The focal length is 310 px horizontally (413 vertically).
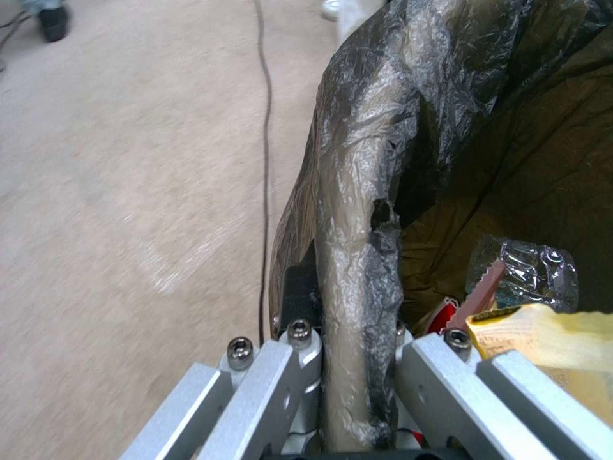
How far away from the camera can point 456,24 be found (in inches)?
5.44

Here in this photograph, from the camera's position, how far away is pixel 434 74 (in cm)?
14.0

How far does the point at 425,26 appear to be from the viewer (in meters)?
0.138

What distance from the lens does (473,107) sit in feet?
0.503

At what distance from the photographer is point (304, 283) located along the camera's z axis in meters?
0.126

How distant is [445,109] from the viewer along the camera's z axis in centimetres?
14.6
